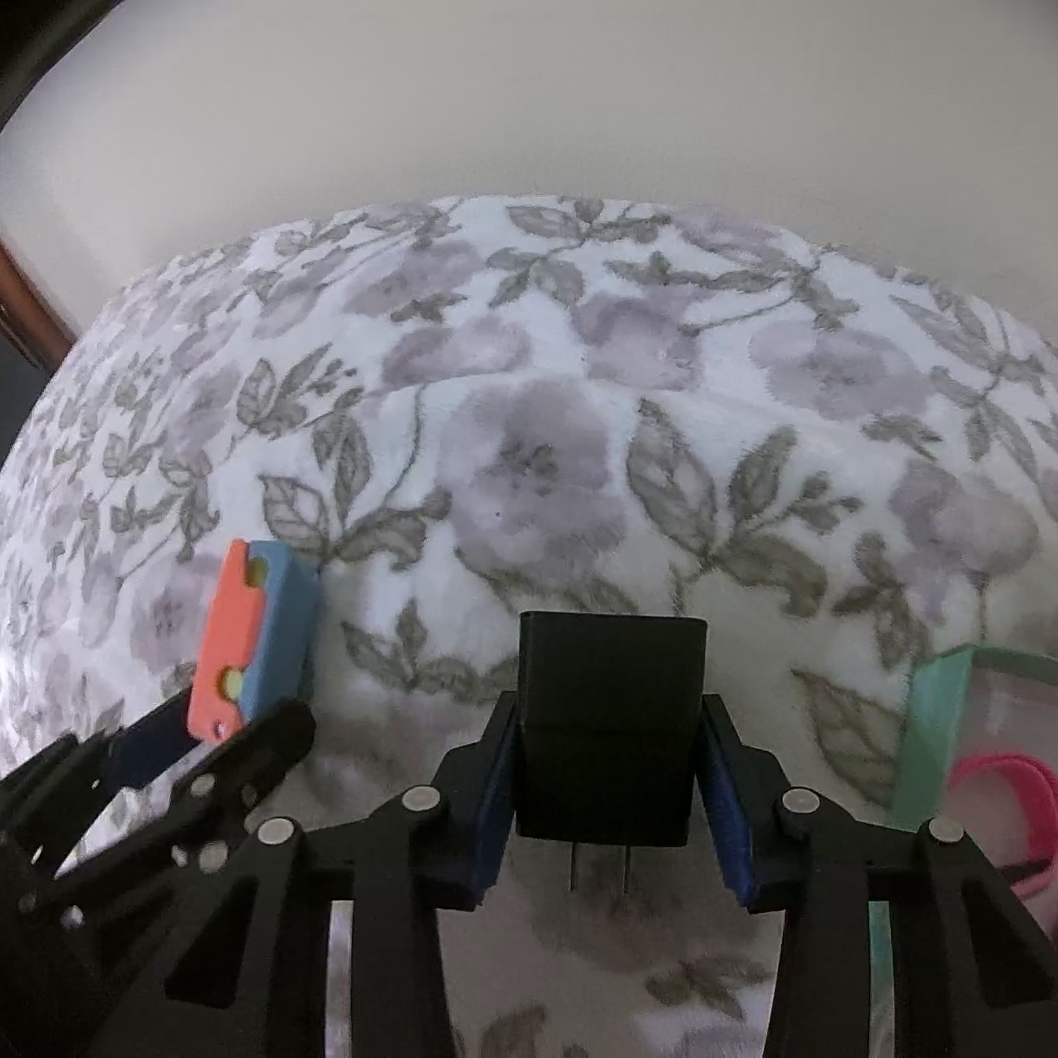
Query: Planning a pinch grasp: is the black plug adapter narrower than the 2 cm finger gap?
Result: Nope
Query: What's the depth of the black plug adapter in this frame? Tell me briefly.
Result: About 10.5 cm from the camera.
